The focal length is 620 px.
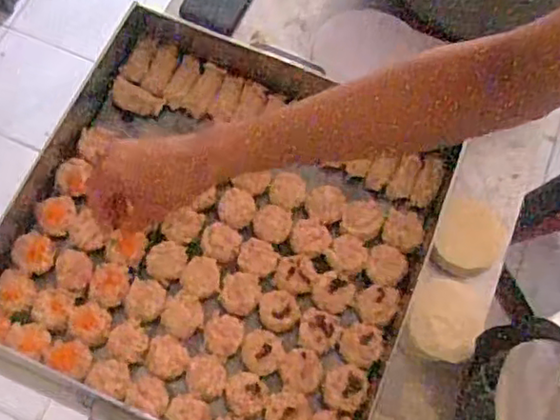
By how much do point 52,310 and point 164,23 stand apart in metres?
0.348

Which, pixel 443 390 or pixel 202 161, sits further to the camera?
pixel 202 161

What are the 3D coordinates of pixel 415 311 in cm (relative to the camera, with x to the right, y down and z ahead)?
(14.1, 10.7, 65.7)

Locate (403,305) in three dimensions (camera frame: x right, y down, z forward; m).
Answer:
(0.128, 0.100, 0.657)

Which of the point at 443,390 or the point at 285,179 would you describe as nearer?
the point at 443,390

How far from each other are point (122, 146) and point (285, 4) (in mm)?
300

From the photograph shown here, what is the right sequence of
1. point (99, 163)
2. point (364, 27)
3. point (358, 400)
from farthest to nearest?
point (364, 27)
point (99, 163)
point (358, 400)

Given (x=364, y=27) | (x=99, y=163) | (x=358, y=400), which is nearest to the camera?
(x=358, y=400)

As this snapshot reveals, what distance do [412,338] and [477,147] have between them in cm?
26.6

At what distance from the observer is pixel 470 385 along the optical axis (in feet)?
2.042

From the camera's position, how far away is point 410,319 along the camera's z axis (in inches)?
25.71

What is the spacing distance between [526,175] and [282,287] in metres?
0.347

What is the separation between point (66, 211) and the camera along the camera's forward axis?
0.658m

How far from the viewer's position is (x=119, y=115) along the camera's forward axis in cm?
71.0

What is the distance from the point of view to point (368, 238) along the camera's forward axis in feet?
2.252

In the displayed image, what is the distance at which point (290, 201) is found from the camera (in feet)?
2.293

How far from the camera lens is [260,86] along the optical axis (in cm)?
74.8

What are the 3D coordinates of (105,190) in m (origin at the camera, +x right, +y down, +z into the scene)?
(-0.192, -0.022, 0.674)

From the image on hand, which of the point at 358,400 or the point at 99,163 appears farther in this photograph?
the point at 99,163

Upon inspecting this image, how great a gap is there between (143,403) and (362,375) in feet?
0.719

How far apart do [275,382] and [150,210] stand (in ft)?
0.740

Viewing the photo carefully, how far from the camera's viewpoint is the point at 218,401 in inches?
23.82

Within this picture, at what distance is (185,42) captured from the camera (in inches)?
28.77
